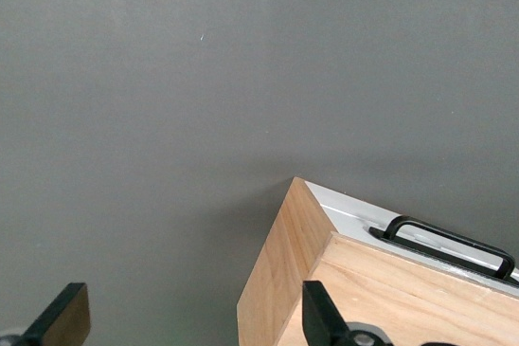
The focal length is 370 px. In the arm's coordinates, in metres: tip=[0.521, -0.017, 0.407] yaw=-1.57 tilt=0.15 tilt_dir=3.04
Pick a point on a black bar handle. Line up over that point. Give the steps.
Black bar handle: at (489, 248)
Where the gripper would land: (217, 142)
Gap right in the image ≈ 0.331 m
Gap up in the image ≈ -0.107 m
Image right, in the arm's axes = (cos(yaw), sin(yaw)) = (cos(-1.57), sin(-1.57)) = (0.001, -1.000)
Image up, in the arm's axes = (-sin(yaw), cos(yaw)) = (1.000, 0.001)
Move = gap right * image right + gap up * image up = 0.331 * (0.001, -1.000) + (-0.107) * (1.000, 0.001) = (-0.107, -0.331) m
New position = tip + move = (0.521, -0.017) + (-0.107, -0.331) = (0.414, -0.348) m
Length of the move = sqrt((-0.107)^2 + (-0.331)^2) = 0.348 m
Lined up already (within 0.02 m)? 0.348 >= 0.02, so no
